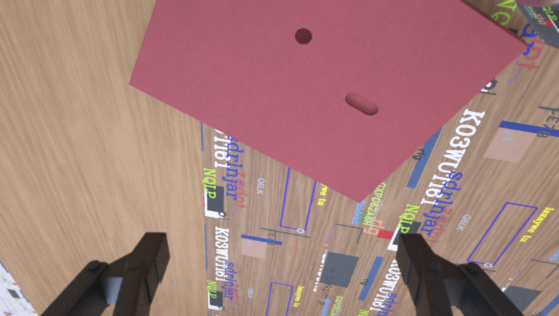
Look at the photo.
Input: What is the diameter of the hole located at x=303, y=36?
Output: About 10 millimetres
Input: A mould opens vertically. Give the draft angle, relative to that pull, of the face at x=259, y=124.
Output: About 90°
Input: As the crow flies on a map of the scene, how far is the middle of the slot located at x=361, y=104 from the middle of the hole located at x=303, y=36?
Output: About 60 millimetres
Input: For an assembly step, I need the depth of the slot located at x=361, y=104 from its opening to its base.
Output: About 3 millimetres
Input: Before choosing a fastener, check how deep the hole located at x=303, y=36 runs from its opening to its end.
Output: About 7 millimetres
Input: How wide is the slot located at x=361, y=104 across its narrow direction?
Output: About 11 millimetres
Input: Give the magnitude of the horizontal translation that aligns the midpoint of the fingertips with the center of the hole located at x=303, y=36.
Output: About 39 millimetres
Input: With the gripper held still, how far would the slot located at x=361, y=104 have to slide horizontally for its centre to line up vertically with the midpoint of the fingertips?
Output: About 35 millimetres
